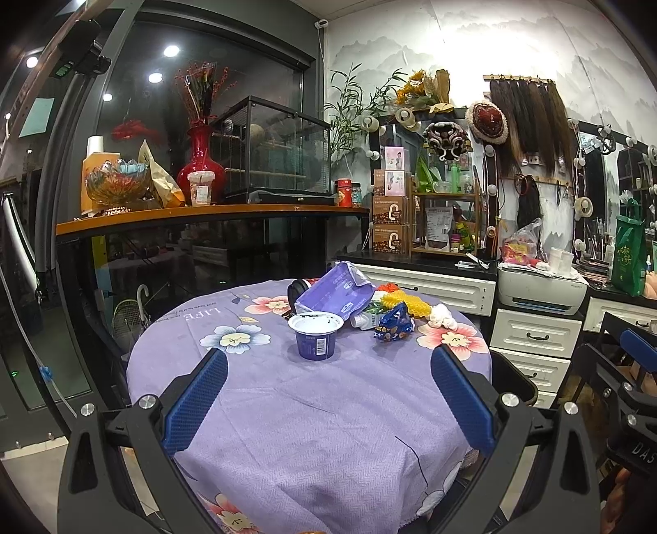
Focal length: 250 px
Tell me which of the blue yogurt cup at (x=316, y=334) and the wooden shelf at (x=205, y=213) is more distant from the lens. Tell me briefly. Farther: the wooden shelf
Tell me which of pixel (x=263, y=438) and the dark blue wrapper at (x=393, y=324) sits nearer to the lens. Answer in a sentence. Pixel (x=263, y=438) is closer.
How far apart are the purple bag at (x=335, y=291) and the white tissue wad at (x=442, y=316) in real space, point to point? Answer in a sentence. They're about 23.5 cm apart.
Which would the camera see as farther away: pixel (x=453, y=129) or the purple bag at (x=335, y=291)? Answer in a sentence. Pixel (x=453, y=129) is farther.
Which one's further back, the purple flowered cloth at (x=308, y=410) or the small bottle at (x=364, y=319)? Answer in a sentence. It's the small bottle.
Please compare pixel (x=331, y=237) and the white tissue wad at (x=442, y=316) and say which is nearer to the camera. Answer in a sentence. The white tissue wad at (x=442, y=316) is closest.
